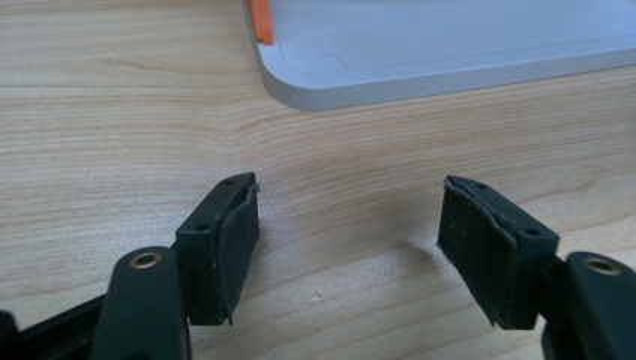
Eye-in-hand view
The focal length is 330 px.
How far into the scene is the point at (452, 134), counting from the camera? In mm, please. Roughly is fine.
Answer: 139 millimetres
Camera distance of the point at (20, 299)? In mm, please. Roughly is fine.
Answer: 92 millimetres
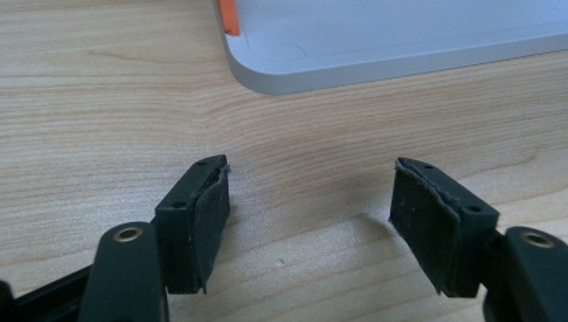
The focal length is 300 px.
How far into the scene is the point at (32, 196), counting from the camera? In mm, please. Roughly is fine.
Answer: 105 millimetres
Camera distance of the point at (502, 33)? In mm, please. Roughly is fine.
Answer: 164 millimetres
